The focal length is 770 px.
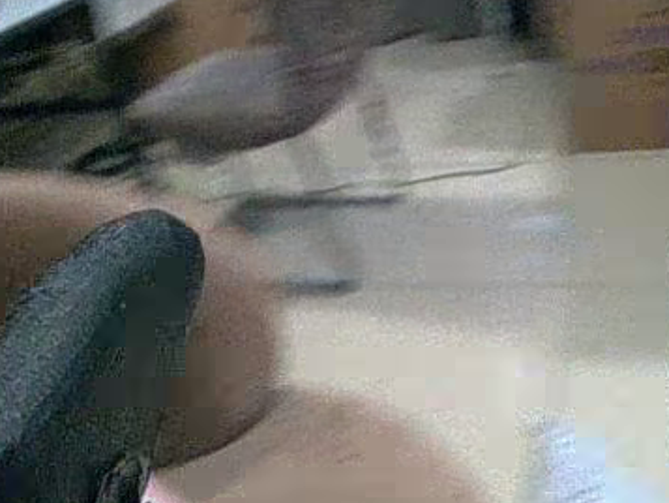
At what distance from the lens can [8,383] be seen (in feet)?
0.217

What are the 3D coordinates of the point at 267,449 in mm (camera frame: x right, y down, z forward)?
(-64, 187, 749)

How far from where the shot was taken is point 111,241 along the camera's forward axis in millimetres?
88

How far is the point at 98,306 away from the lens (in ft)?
0.245

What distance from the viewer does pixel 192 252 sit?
0.104 metres

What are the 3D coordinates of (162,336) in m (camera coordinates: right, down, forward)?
(-0.020, 0.010, 0.090)

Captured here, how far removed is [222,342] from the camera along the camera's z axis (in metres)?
0.709

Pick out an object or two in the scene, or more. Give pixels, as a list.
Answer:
- chair (272, 85)

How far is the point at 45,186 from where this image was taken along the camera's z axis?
73.5 centimetres

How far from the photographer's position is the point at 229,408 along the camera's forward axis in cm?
72.8

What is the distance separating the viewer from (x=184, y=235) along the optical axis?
10.2cm
